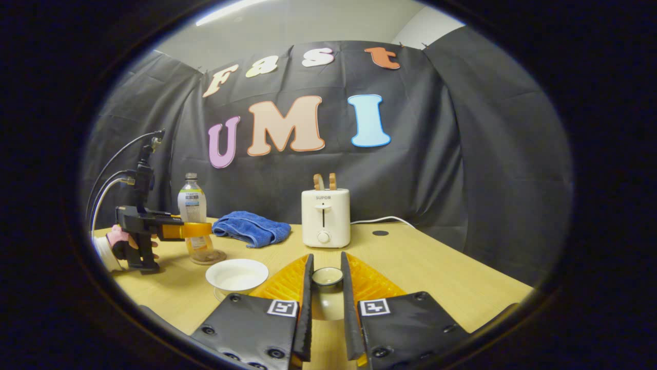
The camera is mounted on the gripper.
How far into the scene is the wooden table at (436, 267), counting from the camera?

Seen from the camera, the wooden table at (436, 267) lies at a depth of 25.5 centimetres.

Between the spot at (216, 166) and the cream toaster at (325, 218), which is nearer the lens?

Checking the cream toaster at (325, 218) against the spot at (216, 166), the one with less depth is the cream toaster at (325, 218).

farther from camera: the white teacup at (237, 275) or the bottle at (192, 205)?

Seen from the camera, of the white teacup at (237, 275) and the bottle at (192, 205) the further one is the bottle.

